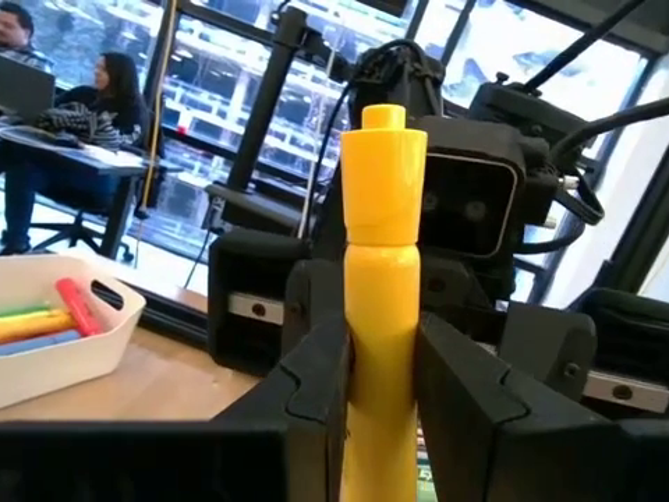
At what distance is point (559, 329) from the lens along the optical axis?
14.8 cm

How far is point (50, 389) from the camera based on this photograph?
41.7 cm

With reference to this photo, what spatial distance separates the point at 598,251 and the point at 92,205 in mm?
2843

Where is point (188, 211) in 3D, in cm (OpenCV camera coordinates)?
(-97.8, -26.6, 304.4)

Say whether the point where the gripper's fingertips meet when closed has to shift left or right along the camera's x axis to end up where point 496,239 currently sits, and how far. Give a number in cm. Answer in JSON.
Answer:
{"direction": "right", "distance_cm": 5.3}

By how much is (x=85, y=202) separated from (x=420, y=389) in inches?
91.76

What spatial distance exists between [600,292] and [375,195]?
0.391 feet

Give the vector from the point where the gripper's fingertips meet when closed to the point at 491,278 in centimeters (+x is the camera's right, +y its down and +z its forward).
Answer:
(5.4, -0.9, 7.6)

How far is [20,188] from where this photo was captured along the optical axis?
6.756 ft

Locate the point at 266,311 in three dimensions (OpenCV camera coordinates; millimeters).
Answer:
(-29, 26, 192)

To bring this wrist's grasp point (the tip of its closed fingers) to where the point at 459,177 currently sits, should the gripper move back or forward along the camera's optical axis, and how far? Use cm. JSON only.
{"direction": "forward", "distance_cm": 6.1}

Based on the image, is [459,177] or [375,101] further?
[375,101]

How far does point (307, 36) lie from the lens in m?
0.931

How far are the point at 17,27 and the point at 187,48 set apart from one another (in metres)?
0.950

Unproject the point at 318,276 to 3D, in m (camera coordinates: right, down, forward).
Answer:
(-0.006, 0.009, 0.166)

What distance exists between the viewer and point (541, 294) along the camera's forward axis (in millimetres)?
3110

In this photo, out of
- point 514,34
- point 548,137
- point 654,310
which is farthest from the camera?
point 514,34

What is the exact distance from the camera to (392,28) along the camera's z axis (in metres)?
3.054

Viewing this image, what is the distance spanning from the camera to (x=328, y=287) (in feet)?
0.539

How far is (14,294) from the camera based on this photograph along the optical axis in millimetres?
482

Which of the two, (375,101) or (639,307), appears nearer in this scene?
(639,307)

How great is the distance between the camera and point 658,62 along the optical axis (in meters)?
2.794

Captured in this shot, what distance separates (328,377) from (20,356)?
400mm

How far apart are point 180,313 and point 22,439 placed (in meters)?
0.629

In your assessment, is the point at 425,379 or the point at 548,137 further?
the point at 548,137

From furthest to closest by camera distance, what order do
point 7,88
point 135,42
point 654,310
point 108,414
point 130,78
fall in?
point 135,42, point 130,78, point 7,88, point 108,414, point 654,310

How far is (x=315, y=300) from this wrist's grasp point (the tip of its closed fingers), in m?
0.056
